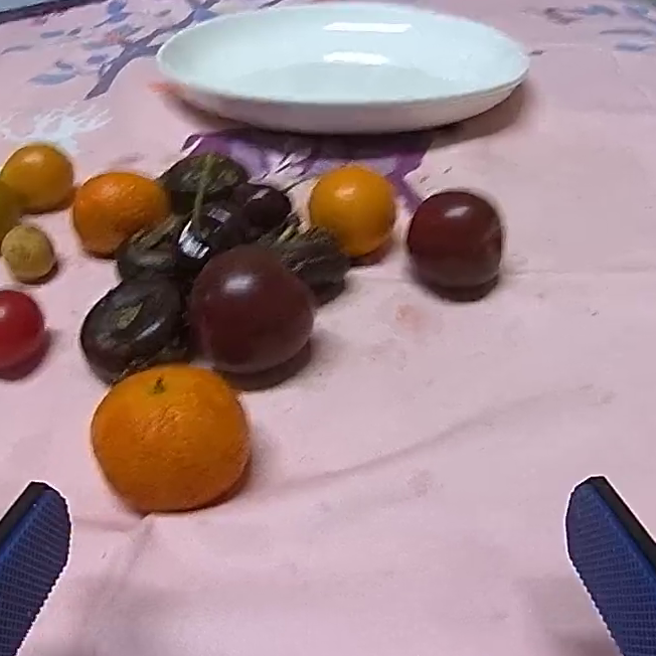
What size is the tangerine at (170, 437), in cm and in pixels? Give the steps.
True size ≈ 3.9 cm
Edge pixels: (148, 369), (194, 508)
Apparent size = √((194 - 148)² + (508 - 369)²) = 146 px
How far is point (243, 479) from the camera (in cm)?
17.0
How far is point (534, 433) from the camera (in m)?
0.176
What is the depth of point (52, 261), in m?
0.253
